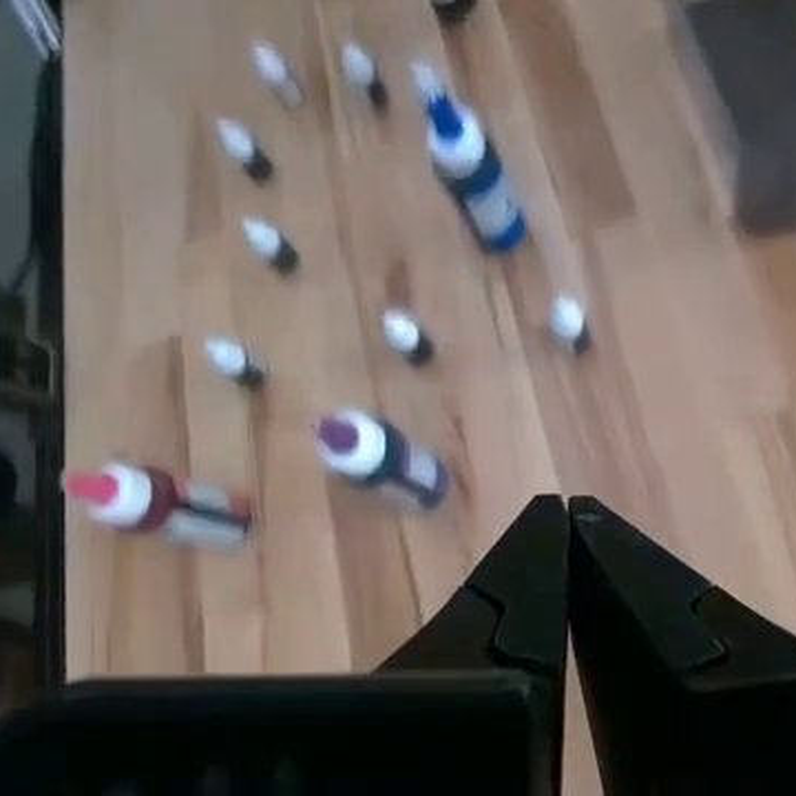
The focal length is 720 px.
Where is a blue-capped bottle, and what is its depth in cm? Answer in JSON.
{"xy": [469, 166], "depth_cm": 35.6}
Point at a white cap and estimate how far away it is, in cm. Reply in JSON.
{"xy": [399, 328], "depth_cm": 38.9}
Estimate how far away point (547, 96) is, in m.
0.46
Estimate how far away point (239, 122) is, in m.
0.52
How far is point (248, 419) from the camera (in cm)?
44.3
